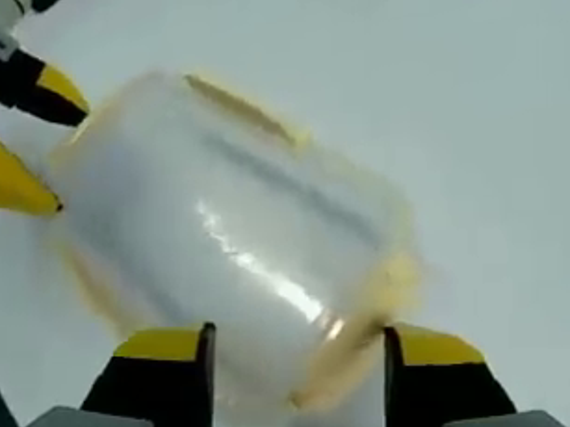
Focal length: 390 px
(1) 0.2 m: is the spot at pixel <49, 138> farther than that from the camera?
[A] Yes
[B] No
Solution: [A]
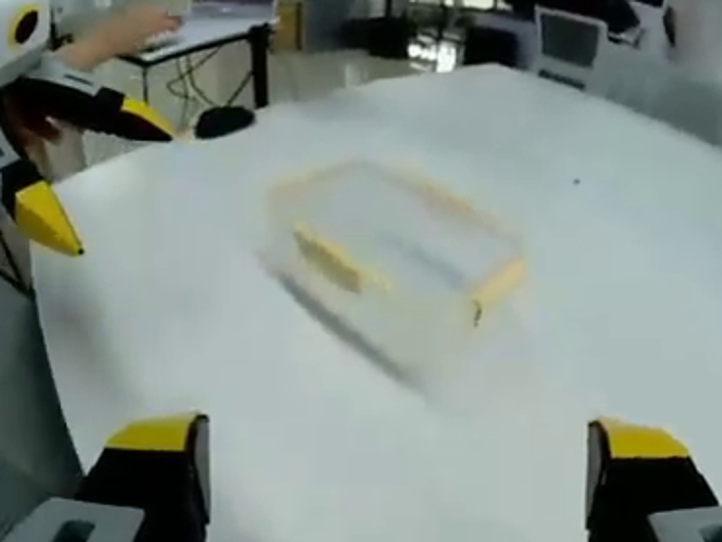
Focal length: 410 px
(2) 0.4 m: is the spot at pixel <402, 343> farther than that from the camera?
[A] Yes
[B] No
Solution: [B]
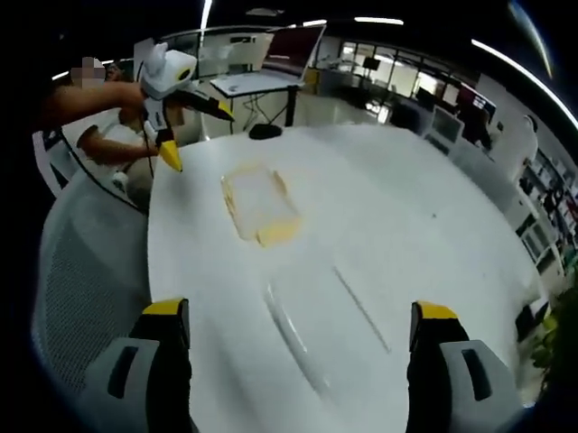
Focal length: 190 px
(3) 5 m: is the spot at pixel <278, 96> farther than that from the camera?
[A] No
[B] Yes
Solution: [A]
